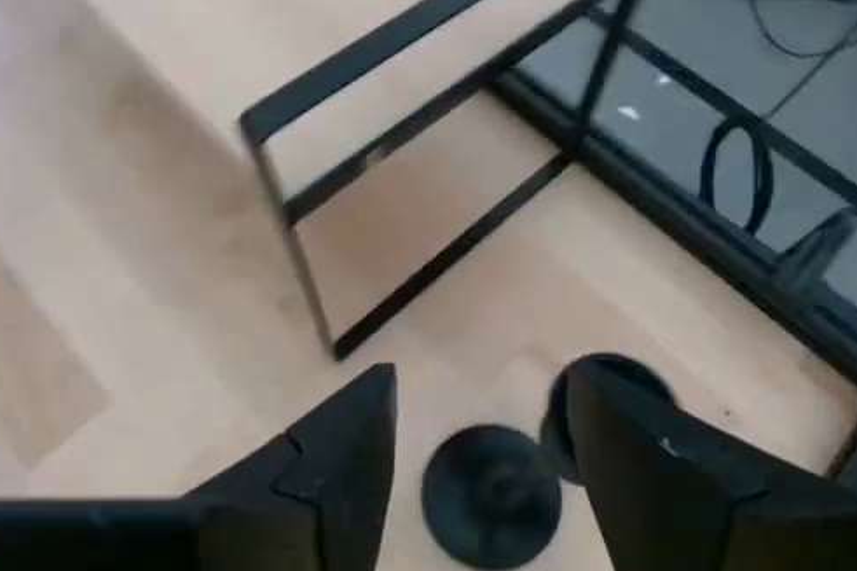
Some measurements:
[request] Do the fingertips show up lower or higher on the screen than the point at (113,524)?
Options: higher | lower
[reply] higher
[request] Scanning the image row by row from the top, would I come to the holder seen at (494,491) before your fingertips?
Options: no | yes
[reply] no
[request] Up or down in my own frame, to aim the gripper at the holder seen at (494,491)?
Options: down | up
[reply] down
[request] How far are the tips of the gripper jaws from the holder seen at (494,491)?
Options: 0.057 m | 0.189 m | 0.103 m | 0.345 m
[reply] 0.189 m
